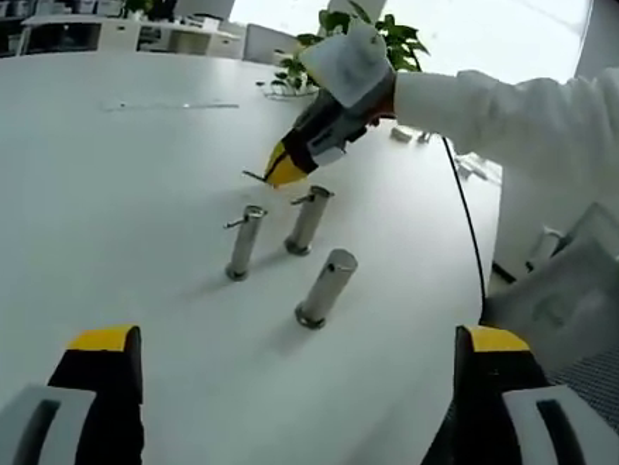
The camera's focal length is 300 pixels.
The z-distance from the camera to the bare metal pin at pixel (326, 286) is 20 cm.
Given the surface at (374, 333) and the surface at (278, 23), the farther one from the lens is the surface at (278, 23).
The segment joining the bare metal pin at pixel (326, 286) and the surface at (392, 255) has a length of 16 cm.
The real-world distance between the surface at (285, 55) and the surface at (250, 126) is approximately 134 cm.
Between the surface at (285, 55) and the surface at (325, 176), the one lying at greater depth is the surface at (285, 55).
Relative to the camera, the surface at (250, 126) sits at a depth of 51 cm.
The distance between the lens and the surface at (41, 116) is 28 cm.
